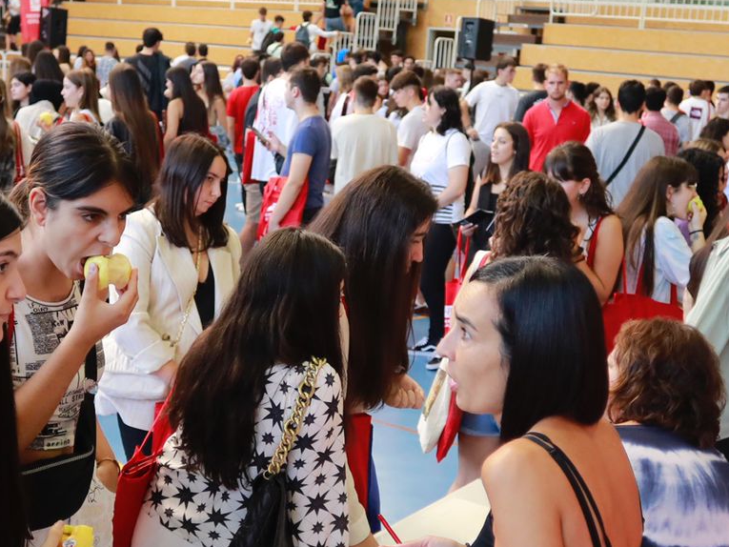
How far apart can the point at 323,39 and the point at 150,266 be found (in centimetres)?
1231

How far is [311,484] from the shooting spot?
2153 mm

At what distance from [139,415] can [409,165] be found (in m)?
4.80

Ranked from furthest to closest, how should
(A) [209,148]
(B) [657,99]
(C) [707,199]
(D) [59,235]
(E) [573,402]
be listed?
(B) [657,99], (C) [707,199], (A) [209,148], (D) [59,235], (E) [573,402]

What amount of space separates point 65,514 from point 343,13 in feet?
51.6

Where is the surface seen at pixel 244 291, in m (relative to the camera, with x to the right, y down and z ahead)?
(-0.25, 0.04, 2.16)

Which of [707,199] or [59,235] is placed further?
[707,199]

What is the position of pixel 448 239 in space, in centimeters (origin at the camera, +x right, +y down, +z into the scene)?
(53, -20, 672)

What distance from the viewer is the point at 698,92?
32.1ft

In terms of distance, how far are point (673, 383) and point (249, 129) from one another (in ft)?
24.7

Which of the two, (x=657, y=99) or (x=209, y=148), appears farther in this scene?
(x=657, y=99)

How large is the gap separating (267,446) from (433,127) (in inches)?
227

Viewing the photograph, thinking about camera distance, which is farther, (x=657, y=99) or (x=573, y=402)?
(x=657, y=99)

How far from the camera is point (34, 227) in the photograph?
211 cm

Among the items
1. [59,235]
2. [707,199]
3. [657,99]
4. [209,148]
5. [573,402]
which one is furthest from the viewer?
[657,99]

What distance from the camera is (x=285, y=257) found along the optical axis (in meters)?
2.13

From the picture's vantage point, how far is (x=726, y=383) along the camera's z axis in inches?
146

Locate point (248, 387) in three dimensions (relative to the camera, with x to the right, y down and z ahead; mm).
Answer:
(-238, 235, 2103)

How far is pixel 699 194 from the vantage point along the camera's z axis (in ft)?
17.0

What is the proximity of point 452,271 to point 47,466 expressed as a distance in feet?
17.9

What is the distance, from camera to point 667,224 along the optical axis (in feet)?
14.0

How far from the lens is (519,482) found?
4.60 feet

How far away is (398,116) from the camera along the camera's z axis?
8641 millimetres
